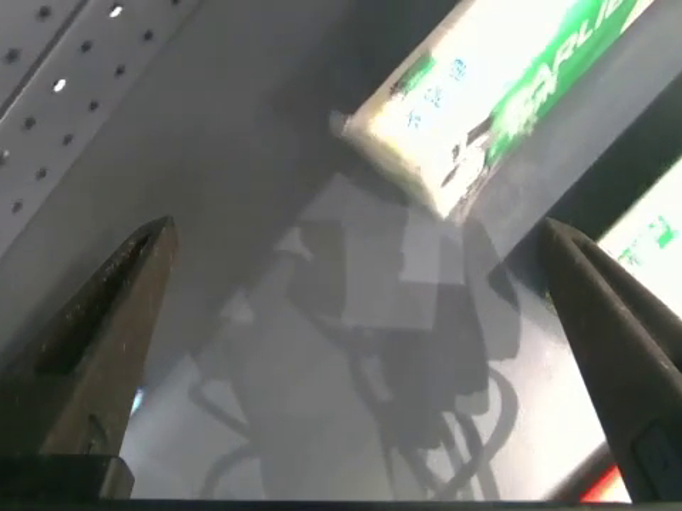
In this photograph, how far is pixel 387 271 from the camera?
202mm

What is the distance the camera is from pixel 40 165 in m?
0.249

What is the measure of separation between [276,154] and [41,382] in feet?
0.556

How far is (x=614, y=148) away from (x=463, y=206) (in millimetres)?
60

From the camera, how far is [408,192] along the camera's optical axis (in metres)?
0.201

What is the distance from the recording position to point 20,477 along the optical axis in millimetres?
61

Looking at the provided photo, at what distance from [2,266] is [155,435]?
148 millimetres

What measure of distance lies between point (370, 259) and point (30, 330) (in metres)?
0.201

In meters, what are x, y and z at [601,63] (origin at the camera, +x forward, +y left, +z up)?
(0.189, -0.103, 0.077)

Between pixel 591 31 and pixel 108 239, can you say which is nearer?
pixel 591 31

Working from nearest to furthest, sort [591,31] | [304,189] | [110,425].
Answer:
1. [110,425]
2. [591,31]
3. [304,189]

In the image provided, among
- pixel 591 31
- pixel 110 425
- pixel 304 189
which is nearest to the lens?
pixel 110 425

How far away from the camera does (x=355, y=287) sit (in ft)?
0.672

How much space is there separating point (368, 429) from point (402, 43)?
17.4 centimetres

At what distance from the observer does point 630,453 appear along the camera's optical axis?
9.0cm

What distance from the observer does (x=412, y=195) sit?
8.00 inches

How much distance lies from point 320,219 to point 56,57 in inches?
5.95

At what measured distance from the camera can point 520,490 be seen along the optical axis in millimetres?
174

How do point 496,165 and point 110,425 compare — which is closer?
point 110,425

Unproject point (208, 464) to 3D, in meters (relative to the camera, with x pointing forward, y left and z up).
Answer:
(0.211, 0.062, -0.098)

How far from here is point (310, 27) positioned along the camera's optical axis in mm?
231

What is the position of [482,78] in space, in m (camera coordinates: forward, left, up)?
(0.152, -0.045, 0.057)

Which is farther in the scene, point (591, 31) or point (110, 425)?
point (591, 31)
